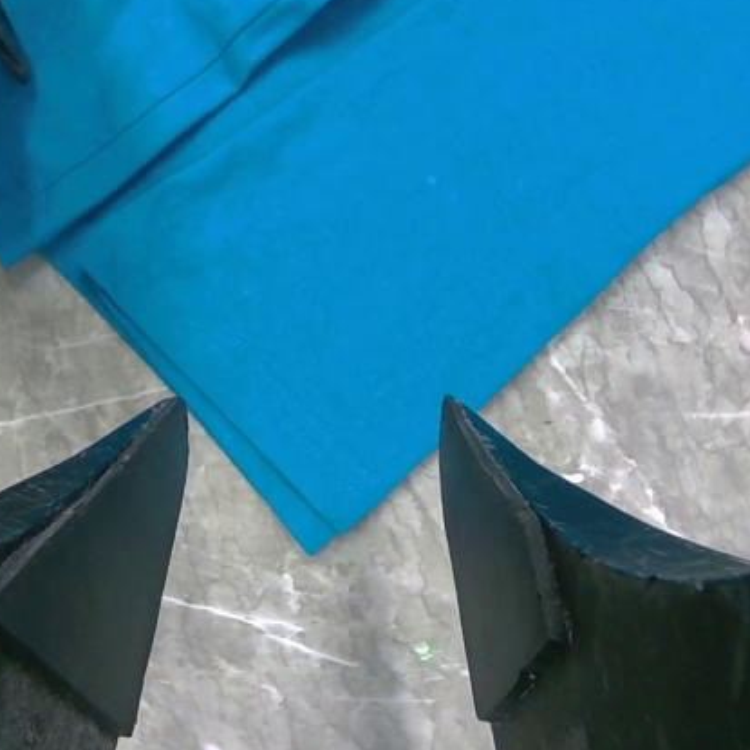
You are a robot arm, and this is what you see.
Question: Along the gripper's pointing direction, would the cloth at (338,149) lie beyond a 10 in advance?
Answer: Nope

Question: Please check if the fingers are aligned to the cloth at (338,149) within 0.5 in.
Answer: Nope

